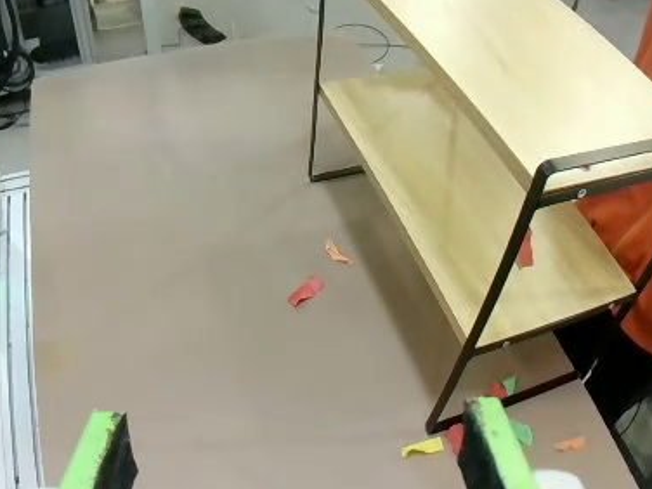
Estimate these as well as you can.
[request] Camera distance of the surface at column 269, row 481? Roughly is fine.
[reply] 0.59 m
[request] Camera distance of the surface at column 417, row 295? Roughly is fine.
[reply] 0.75 m
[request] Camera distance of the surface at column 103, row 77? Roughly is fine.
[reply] 1.02 m
